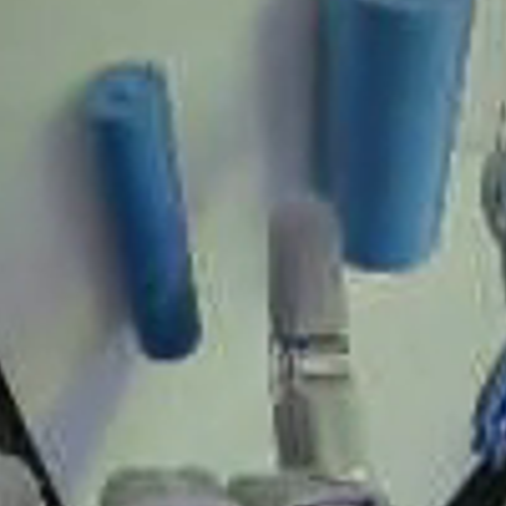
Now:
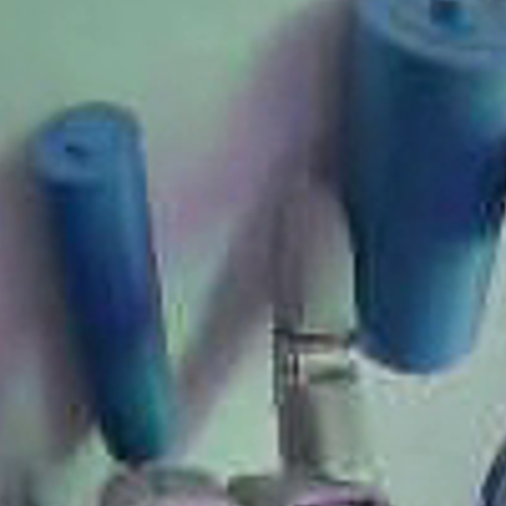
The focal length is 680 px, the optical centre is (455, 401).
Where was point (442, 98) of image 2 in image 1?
[401, 40]
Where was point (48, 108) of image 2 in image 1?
[91, 65]
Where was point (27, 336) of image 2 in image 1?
[77, 252]
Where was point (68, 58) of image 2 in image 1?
[107, 25]
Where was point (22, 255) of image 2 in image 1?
[74, 184]
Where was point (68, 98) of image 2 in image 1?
[107, 57]
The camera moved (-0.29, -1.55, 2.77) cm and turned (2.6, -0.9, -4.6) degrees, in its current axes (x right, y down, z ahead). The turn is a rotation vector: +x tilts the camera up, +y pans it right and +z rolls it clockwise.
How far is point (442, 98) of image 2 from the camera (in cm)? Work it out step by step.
Same point in image 1: (401, 40)
Lens distortion: too large to triangulate
Depth by eye ≈ 10.5 cm
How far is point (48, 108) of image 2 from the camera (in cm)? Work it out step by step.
Same point in image 1: (91, 65)
Lens distortion: too large to triangulate
Depth by eye ≈ 8.0 cm
